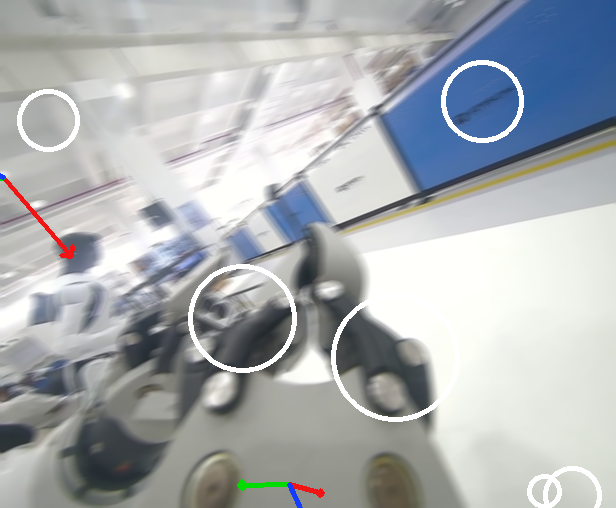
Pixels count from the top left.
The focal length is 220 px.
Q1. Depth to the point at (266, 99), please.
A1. ~4.94 m

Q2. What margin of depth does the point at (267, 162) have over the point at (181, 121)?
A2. ~1.67 m

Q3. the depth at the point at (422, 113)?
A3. ~2.01 m

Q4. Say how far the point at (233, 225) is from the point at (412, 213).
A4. ~3.96 m

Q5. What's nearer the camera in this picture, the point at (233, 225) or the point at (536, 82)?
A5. the point at (536, 82)

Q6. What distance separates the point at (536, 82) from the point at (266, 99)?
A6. ~4.90 m

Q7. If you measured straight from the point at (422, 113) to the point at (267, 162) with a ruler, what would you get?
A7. ~4.45 m

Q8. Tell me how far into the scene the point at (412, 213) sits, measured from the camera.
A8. ~2.37 m

